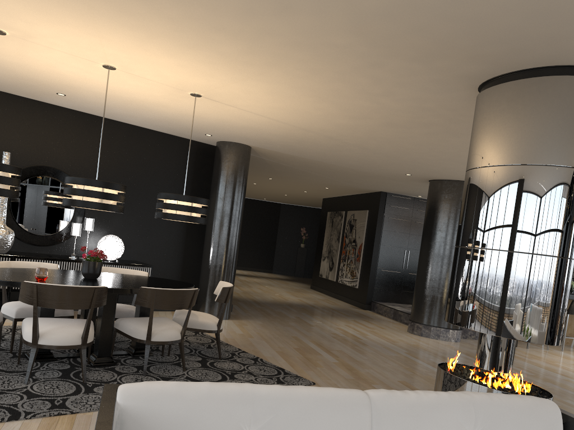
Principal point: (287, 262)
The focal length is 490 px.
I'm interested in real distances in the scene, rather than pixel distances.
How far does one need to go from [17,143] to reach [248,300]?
5324 mm

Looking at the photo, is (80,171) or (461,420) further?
(80,171)

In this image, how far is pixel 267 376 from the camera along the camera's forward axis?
483 cm

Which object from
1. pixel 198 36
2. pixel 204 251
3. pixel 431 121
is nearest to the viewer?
pixel 198 36

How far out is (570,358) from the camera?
8.32 meters

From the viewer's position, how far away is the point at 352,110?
496 cm

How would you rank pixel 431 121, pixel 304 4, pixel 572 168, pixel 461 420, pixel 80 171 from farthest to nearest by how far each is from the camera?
pixel 80 171 → pixel 431 121 → pixel 572 168 → pixel 304 4 → pixel 461 420

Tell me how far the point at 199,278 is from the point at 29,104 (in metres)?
3.45

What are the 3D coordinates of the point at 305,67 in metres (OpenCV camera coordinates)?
(0.15, -1.54, 3.91)

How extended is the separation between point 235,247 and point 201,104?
2668mm

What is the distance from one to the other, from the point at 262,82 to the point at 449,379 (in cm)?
297

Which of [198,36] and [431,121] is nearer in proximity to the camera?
[198,36]

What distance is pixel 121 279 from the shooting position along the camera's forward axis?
487cm

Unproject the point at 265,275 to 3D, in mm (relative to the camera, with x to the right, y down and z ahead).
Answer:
(-760, 464, 17900)

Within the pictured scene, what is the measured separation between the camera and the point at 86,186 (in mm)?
4410

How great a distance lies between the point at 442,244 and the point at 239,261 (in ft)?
36.9

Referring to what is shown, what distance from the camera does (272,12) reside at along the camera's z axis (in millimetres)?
3022

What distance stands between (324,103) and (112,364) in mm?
3181

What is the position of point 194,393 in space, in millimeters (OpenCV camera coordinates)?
(-332, 469, 1771)

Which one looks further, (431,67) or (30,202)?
(30,202)

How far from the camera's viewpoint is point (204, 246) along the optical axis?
7722 millimetres

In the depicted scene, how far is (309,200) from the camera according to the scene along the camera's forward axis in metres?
16.2

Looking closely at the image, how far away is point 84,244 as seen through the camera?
6939 millimetres
